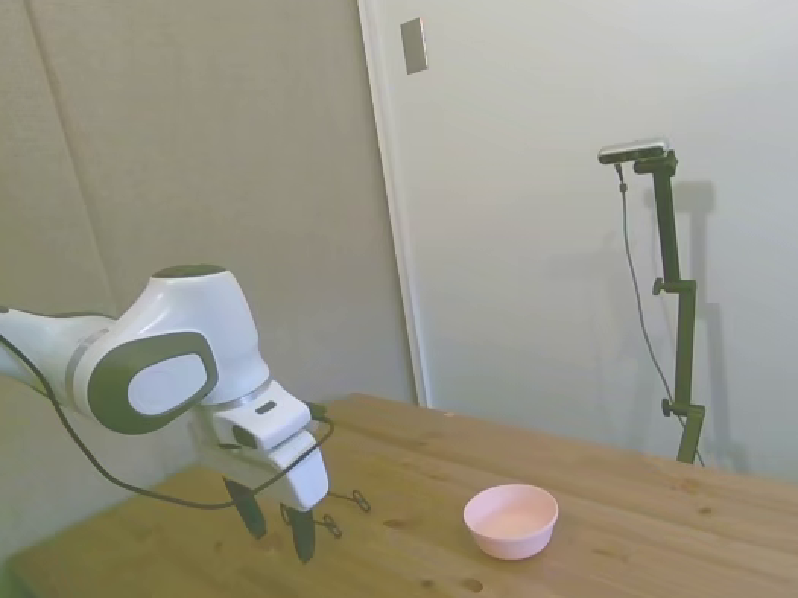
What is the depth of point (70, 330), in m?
0.566
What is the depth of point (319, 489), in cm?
61.6
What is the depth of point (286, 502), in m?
0.641
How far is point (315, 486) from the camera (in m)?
0.611
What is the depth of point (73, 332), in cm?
56.2
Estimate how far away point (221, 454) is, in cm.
67.5
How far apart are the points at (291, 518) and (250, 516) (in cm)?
10.0
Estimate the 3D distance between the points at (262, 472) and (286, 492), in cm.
3.8
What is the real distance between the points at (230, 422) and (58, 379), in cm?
15.4
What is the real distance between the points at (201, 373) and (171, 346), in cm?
3.8
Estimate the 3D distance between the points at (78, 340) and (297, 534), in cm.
29.9
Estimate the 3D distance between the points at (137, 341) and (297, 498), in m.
0.217
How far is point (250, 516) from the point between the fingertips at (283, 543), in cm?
5.2
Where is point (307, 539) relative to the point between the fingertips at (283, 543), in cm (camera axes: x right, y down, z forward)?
3.8, -2.0, -4.0
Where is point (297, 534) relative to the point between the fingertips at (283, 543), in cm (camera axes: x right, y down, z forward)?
3.0, -3.1, -5.7
